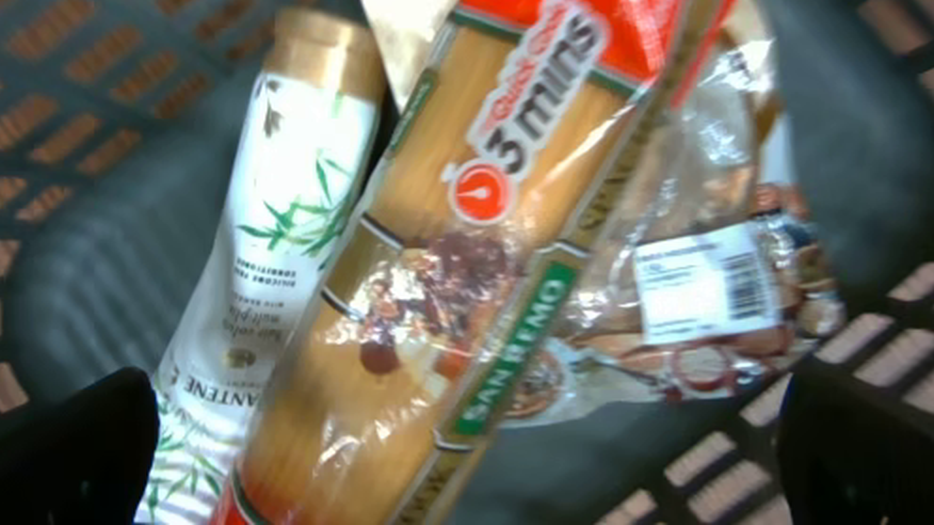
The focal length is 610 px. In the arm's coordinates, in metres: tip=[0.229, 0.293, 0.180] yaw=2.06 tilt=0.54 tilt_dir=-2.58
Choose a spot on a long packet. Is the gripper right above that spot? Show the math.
Long packet: at (582, 23)
Going straight down, the gripper lands at: (466, 318)
Error right in the picture: about 0.035 m
Error up in the picture: about 0.090 m
Picture right, in the arm's axes = (cos(yaw), sin(yaw)) = (cos(2.06), sin(2.06)) = (-0.470, 0.883)
Picture up, in the arm's axes = (-sin(yaw), cos(yaw)) = (-0.883, -0.470)
Move = error right * picture right + error up * picture up = 0.035 * (-0.470, 0.883) + 0.090 * (-0.883, -0.470) = (-0.096, -0.011) m
Target = tip + move = (0.229, 0.293) + (-0.096, -0.011) = (0.133, 0.282) m
Distance to move = sqrt((-0.096)^2 + (-0.011)^2) = 0.097 m
Lined up (within 0.02 m)? 0.097 >= 0.02, so no
